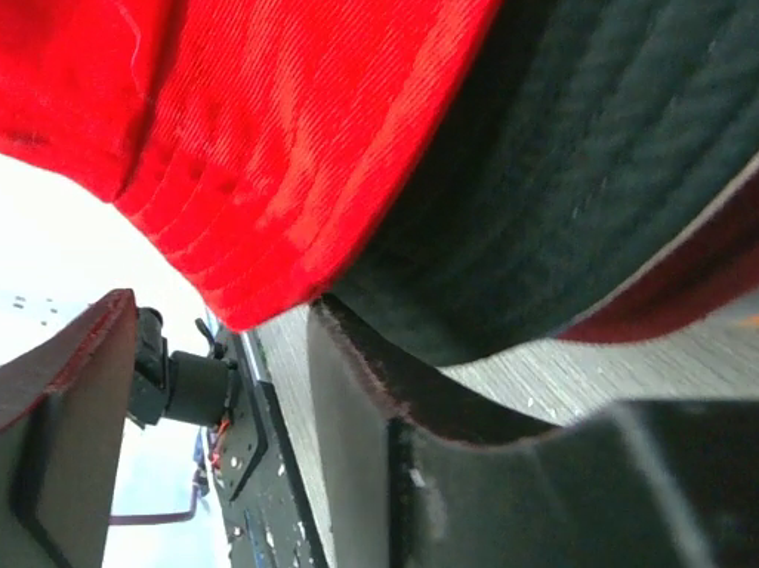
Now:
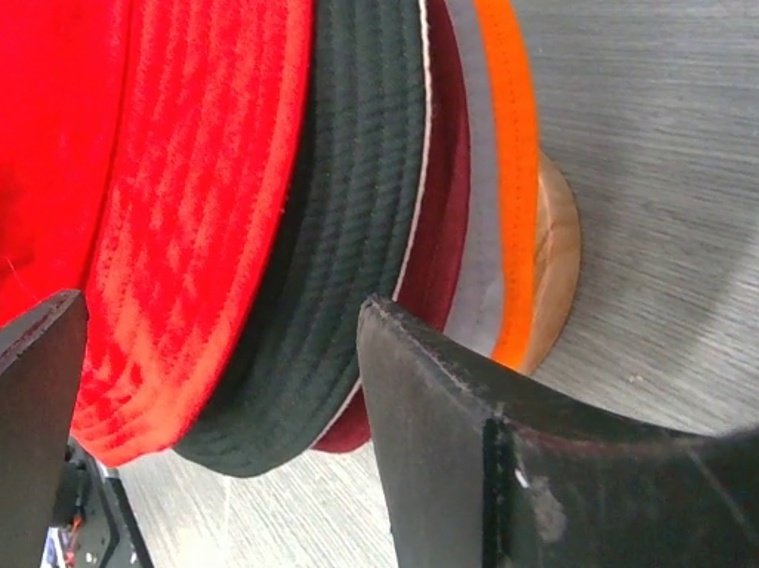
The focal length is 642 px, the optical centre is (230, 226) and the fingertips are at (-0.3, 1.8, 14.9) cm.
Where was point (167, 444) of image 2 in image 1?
[319, 281]
